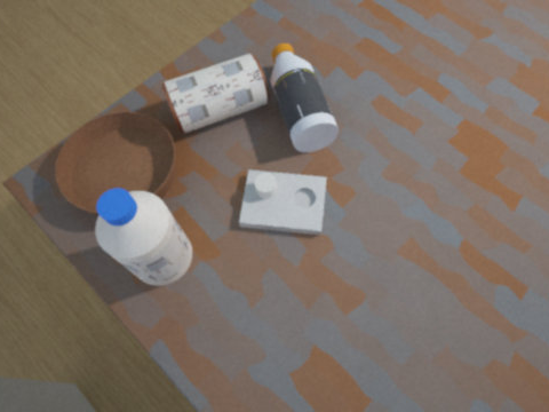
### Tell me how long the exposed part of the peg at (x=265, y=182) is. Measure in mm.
Approx. 17 mm.

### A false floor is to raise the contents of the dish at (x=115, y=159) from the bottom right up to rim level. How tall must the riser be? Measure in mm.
Approx. 26 mm.

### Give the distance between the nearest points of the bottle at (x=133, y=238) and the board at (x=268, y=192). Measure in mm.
Approx. 60 mm.

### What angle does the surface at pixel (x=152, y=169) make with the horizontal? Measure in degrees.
Approx. 0°.

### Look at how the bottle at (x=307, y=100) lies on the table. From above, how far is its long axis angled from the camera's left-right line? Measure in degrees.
Approx. 74°.

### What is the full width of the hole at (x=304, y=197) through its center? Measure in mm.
Approx. 26 mm.

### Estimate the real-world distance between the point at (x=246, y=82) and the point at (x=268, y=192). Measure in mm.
Approx. 141 mm.

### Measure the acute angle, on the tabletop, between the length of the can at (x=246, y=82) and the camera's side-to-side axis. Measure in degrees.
Approx. 23°.

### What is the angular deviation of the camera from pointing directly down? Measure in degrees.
Approx. 25°.

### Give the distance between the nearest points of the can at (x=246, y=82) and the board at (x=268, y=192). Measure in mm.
Approx. 78 mm.

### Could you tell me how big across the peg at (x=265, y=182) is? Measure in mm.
Approx. 26 mm.

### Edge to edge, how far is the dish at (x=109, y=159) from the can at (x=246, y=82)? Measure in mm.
Approx. 13 mm.

